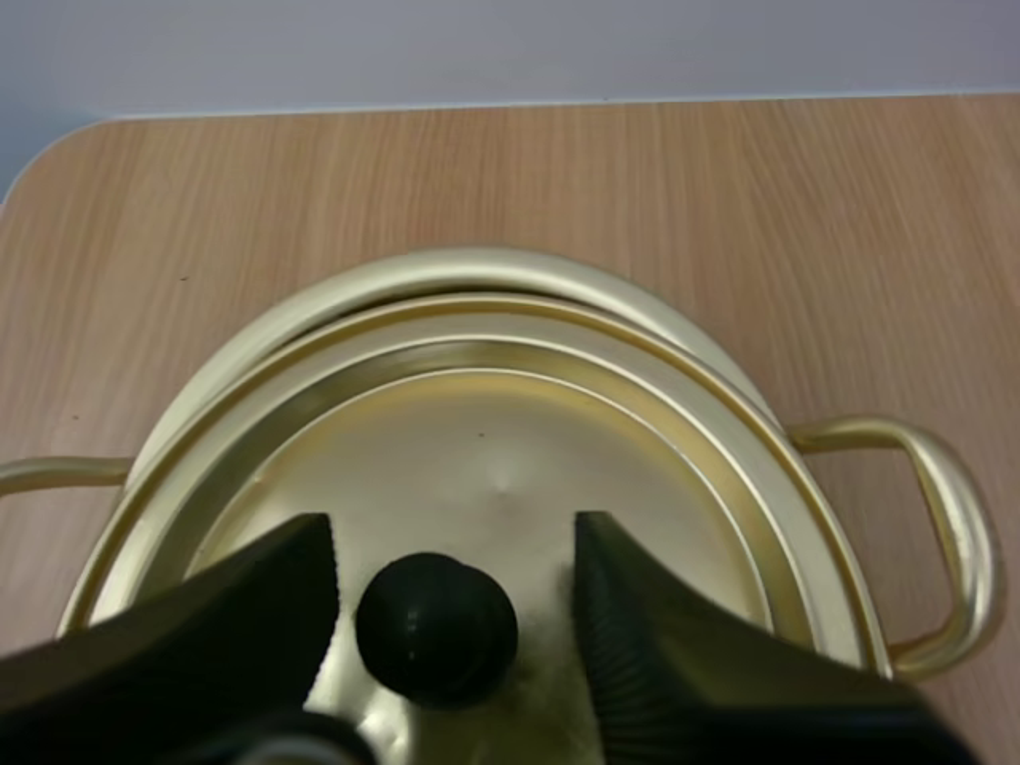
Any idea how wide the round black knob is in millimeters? 28 mm.
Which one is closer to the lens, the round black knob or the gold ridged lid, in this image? The round black knob.
